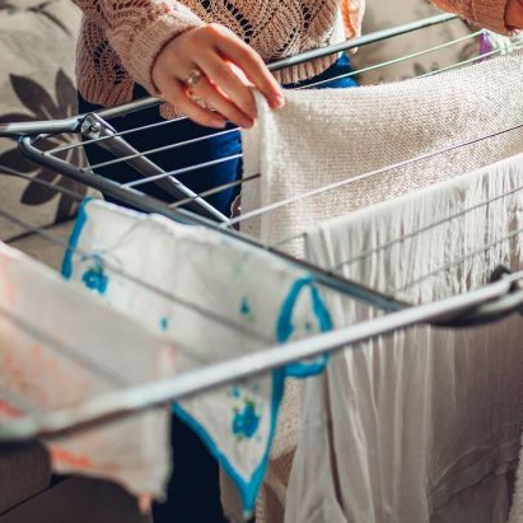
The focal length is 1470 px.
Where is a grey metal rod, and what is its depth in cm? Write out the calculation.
Position in the image: (202, 220)
Endpoints: (19, 144), (405, 304)
Size in the image = √((405 − 19)² + (304 − 144)²) = 418 px
Actual size ≈ 45.9 cm
Distance = focal length × actual size / size in the image = 1470 × 45.9 / 418 = 161.4 cm
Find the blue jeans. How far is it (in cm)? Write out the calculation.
Position in the image: (192, 150)
Endpoints: (90, 163), (355, 84)
Size in the image = √((355 − 90)² + (163 − 84)²) = 277 px
Actual size ≈ 37.7 cm
Distance = focal length × actual size / size in the image = 1470 × 37.7 / 277 = 200.1 cm
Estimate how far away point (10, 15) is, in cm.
282.4
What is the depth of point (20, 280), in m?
1.432
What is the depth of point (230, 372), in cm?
128.5
